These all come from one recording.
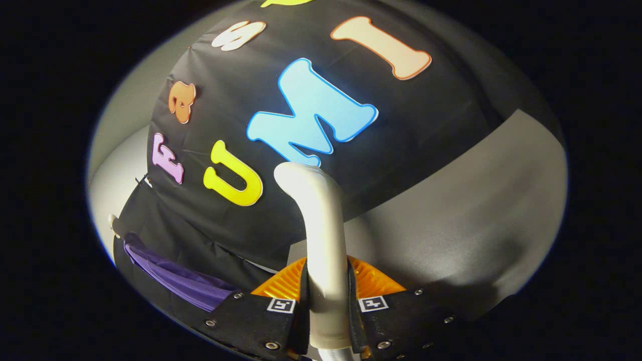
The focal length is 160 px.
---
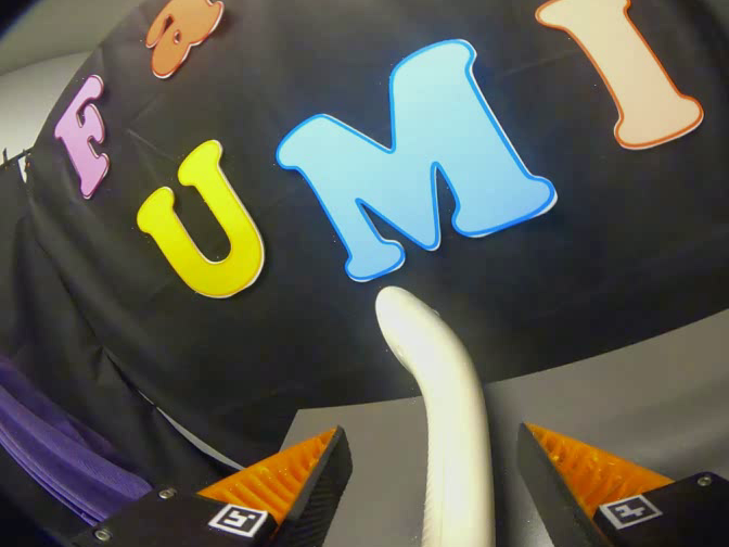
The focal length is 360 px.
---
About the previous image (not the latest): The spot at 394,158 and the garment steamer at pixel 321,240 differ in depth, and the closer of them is the garment steamer at pixel 321,240.
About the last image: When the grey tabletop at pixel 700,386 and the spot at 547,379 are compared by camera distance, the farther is the spot at 547,379.
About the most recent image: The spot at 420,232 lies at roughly 51.2 cm from the camera.
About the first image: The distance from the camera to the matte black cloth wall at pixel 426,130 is 38.4 cm.
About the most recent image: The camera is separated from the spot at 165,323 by 78.0 cm.
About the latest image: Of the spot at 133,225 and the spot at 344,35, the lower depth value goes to the spot at 344,35.
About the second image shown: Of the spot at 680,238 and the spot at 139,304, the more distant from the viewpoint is the spot at 139,304.
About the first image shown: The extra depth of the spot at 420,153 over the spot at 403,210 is 22.7 cm.
